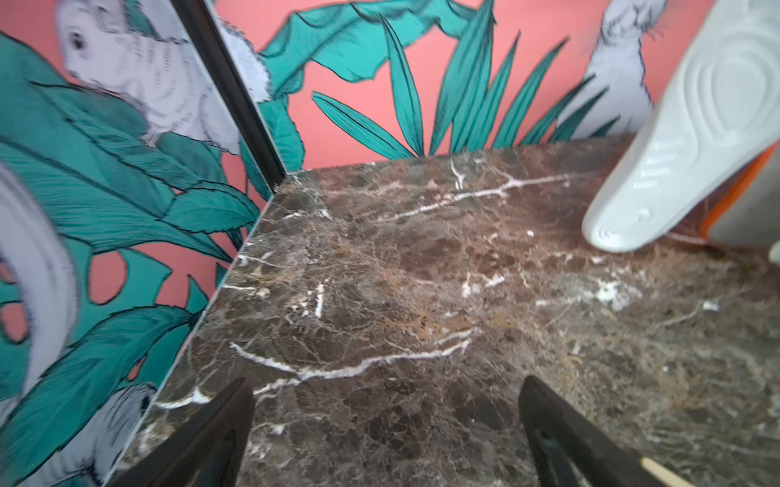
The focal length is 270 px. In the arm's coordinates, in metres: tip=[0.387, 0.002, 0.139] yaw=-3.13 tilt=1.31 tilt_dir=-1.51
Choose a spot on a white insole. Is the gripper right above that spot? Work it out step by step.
White insole: pixel (692, 126)
Going straight down, the gripper lands at: (416, 470)
Offset right in the picture ~ 0.192 m
Offset up in the picture ~ 0.128 m
Picture right, in the arm's axes = (cos(yaw), sin(yaw)) = (cos(-3.13), sin(-3.13)) = (-1.000, -0.012)
Picture up, in the arm's axes = (-sin(yaw), cos(yaw)) = (0.012, -1.000)
Move = offset right * picture right + offset up * picture up = 0.192 * (-1.000, -0.012) + 0.128 * (0.012, -1.000) = (-0.190, -0.130) m
Goal = tip + move = (0.387, 0.002) + (-0.190, -0.130) = (0.197, -0.128) m
Length of the move = sqrt((-0.190)**2 + (-0.130)**2) = 0.230 m
Lined up (within 0.02 m)? 0.230 >= 0.02, so no
